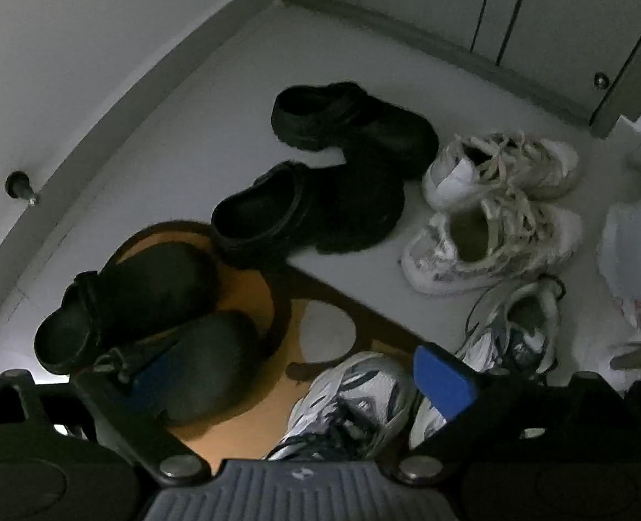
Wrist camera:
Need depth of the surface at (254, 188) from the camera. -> About 497 millimeters
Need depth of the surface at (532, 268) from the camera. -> About 470 millimeters
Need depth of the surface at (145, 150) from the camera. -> About 607 millimeters
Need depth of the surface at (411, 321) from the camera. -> About 499 millimeters
